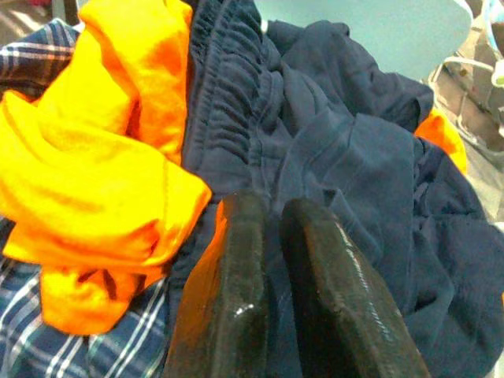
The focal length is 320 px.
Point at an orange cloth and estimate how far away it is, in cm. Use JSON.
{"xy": [436, 129], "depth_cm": 25.6}
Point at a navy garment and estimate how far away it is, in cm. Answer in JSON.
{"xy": [296, 116], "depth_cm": 17.9}
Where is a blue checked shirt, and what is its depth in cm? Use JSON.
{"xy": [35, 350], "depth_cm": 10.7}
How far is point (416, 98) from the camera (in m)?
0.25
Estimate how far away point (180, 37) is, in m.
0.13
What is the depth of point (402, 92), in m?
0.25
